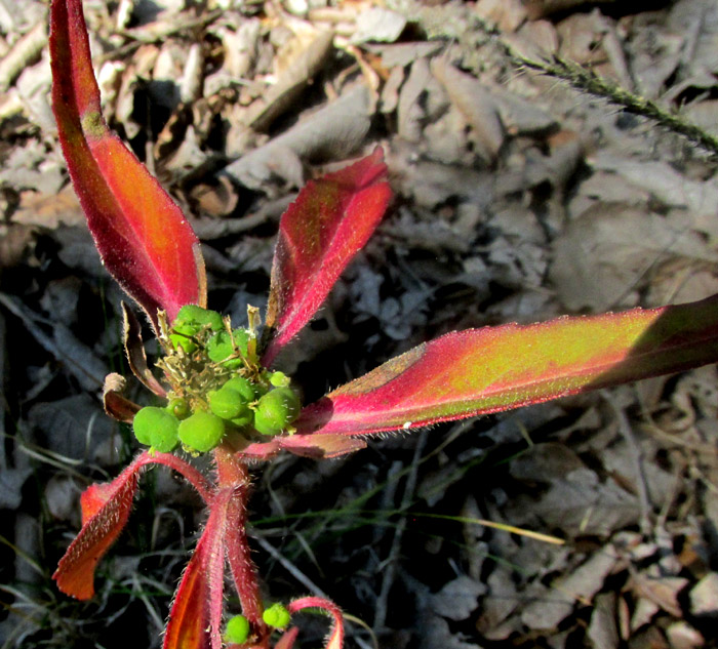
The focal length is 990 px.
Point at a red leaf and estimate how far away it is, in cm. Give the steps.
Position in the image: (322, 241)
Edges: (263, 362), (377, 147)
Apparent span = sqrt((377 - 263)^2 + (362 - 147)^2) = 243 px
Physical span: about 2.8 cm
Depth = focal length * physical span / apparent span = 990 * 2.8 / 243 = 11.4 cm
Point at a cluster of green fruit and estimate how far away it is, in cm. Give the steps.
Position in the image: (221, 393)
Edges: (145, 444), (253, 360)
Apparent span = sqrt((253 - 145)^2 + (444 - 360)^2) = 137 px
Physical span: about 1.3 cm
Depth = focal length * physical span / apparent span = 990 * 1.3 / 137 = 9.4 cm
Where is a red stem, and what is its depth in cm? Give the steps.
Position in the image: (241, 542)
Edges: (225, 448), (257, 647)
Apparent span = sqrt((257 - 225)^2 + (647 - 448)^2) = 202 px
Physical span: about 2.0 cm
Depth = focal length * physical span / apparent span = 990 * 2.0 / 202 = 9.8 cm
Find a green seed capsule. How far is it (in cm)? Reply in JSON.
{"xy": [201, 432], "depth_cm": 9.1}
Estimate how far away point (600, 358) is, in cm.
9.2
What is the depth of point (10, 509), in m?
0.14
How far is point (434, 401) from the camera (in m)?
0.10
